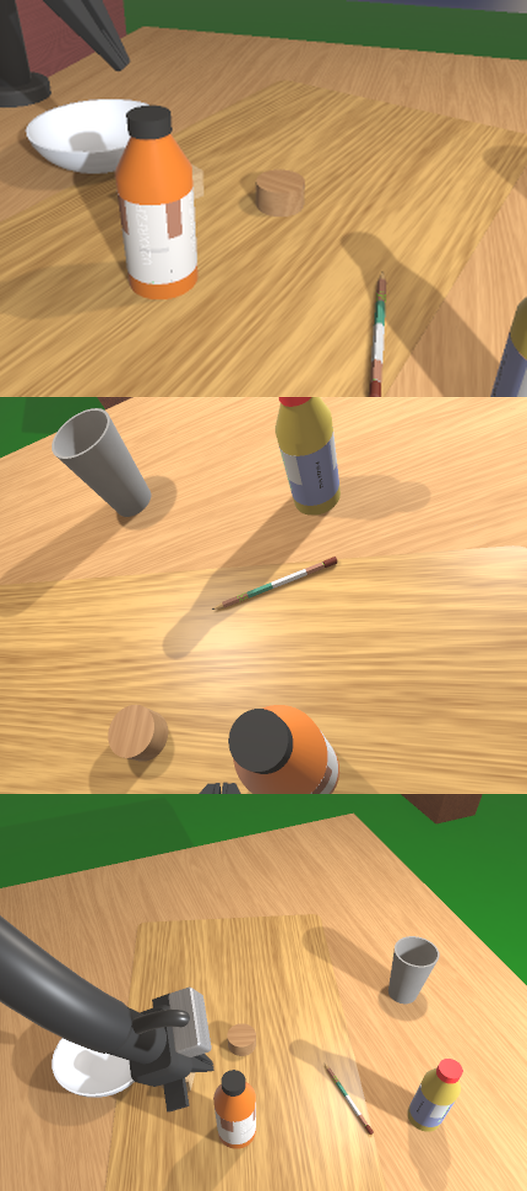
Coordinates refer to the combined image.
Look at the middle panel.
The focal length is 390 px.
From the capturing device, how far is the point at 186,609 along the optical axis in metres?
0.406

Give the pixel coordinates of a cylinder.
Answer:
(137, 733)

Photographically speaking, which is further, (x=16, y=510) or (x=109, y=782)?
(x=16, y=510)

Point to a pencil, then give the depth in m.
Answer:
(278, 583), 0.384 m

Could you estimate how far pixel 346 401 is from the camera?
493 millimetres

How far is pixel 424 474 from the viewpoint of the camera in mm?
411

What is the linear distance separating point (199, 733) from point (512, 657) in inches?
10.27

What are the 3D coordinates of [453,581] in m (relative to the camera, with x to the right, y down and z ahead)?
(0.162, -0.010, 0.347)

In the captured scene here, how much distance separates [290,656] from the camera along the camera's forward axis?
350mm

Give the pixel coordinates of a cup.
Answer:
(102,460)

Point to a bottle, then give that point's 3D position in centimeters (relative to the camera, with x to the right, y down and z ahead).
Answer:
(273, 748), at (0.4, 7.3, 17.8)

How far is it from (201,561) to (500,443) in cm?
31.7

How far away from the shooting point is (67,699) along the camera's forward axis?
0.389 m

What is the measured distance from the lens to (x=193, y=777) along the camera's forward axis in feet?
1.042

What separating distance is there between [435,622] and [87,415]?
1.381 feet

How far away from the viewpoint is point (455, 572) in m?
0.350

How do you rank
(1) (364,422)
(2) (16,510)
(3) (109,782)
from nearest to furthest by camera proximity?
(3) (109,782)
(1) (364,422)
(2) (16,510)

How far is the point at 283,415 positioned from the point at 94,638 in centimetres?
29.3

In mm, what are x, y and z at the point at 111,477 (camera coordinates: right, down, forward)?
(-171, -129, 441)

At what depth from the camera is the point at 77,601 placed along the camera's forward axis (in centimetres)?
45.2
